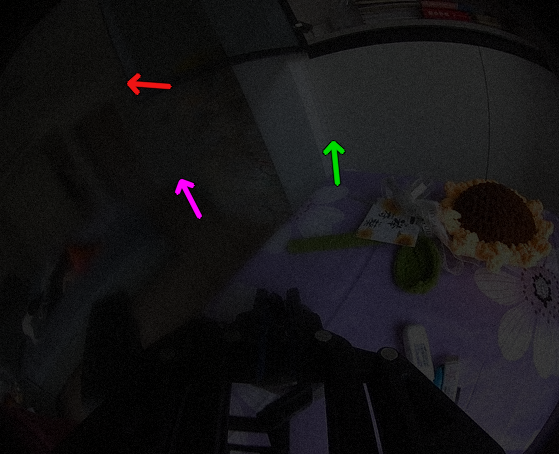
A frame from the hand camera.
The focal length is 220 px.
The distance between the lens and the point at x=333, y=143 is 674 mm.
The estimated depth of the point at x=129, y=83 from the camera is 242 mm.
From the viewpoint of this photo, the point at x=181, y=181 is 2729 mm away.
